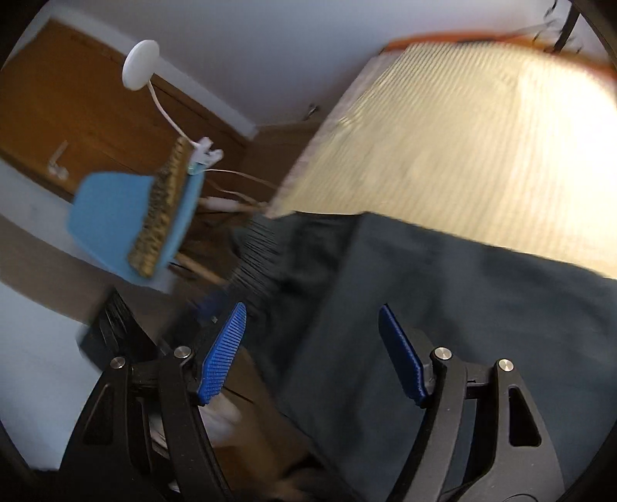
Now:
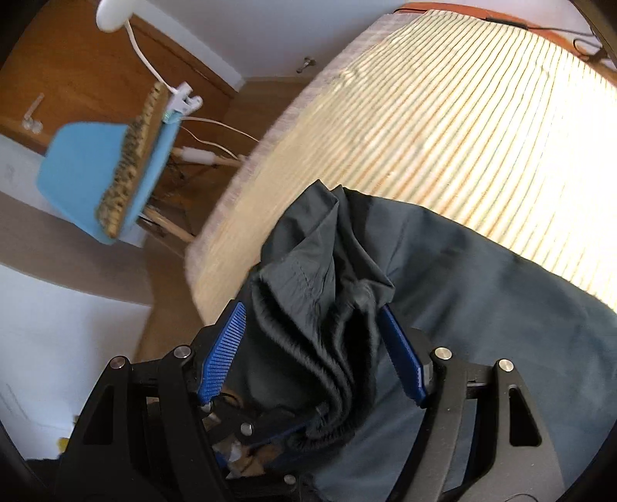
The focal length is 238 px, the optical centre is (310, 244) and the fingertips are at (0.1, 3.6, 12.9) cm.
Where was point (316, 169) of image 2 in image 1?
[327, 206]
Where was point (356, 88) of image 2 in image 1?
[353, 133]
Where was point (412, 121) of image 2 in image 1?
[399, 153]
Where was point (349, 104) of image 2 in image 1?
[349, 148]
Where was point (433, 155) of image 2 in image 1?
[416, 180]
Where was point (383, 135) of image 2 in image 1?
[376, 170]
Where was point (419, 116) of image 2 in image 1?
[405, 148]
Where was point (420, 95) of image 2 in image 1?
[406, 129]
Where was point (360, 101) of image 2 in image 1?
[357, 144]
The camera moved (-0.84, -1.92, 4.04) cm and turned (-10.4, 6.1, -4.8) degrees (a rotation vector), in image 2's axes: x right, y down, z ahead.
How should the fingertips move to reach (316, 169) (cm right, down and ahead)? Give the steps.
In image 1: (327, 206)
Lens distortion: small
Corrected for the turn = (327, 206) rotated by (10.4, -6.1, 4.8) degrees = (307, 161)
Disparity in x = 307 - 316 = -9 px, too small to triangulate
Depth ≈ 21.1 cm
Right of the camera ≈ 0.6 cm
Down from the camera ≈ -6.9 cm
From the fingertips = (right, down, depth) - fingertips = (0.6, -6.9, 21.1) - (0.1, 3.6, 12.9) = (0.5, -10.5, 8.2) cm
Between the fingers? no
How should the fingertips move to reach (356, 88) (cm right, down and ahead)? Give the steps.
In image 1: (353, 133)
Lens distortion: too large to triangulate
Depth ≈ 21.7 cm
Right of the camera ≈ 5.0 cm
Down from the camera ≈ -17.2 cm
From the fingertips = (right, down, depth) - fingertips = (5.0, -17.2, 21.7) - (0.1, 3.6, 12.9) = (4.9, -20.8, 8.8) cm
Between the fingers? no
